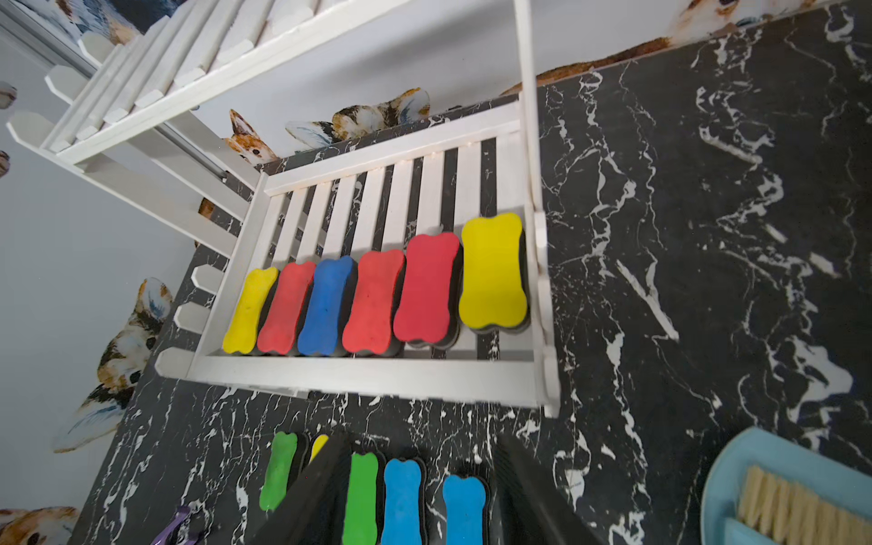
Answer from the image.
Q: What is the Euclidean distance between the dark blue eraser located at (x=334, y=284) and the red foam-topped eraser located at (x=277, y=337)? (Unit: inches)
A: 2.3 inches
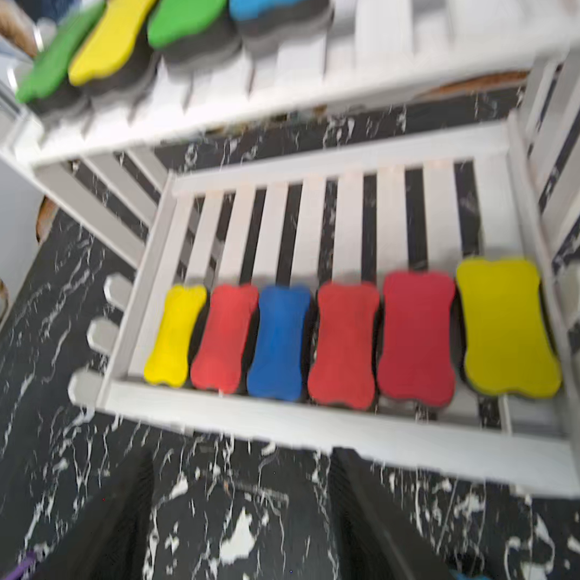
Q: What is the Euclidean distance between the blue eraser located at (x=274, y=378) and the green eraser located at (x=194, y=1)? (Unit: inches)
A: 7.4 inches
